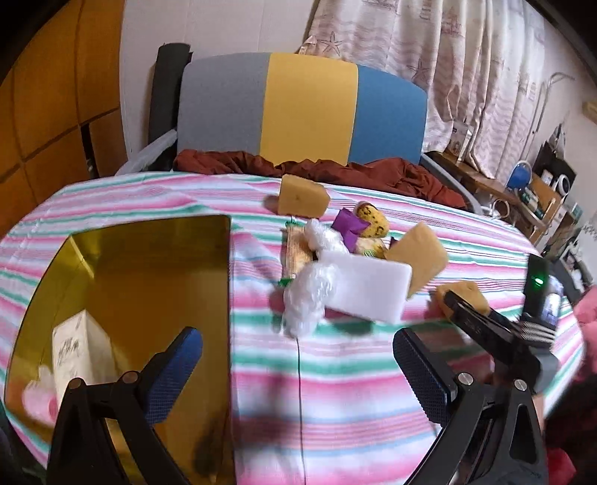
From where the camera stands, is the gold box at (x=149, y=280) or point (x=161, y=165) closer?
The gold box at (x=149, y=280)
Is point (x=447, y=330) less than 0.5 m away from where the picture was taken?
Yep
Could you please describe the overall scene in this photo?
A table with a striped, multicoloured cloth holds a shiny gold container on the left and a cluster of small items in the middle, including tan blocks, a white block and a purple piece. Black gripper parts reach in from the bottom, and another black robotic device is on the right. Behind the table are a chair with a grey, yellow and blue back, a patterned curtain and a cluttered desk.
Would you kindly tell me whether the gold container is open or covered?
It is open.
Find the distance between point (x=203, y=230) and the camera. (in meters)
0.270 m
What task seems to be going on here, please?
Robotic sorting or packing of small items
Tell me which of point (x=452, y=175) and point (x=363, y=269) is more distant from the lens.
Point (x=452, y=175)
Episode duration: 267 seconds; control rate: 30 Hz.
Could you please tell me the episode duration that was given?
The episode duration given is 267 seconds.
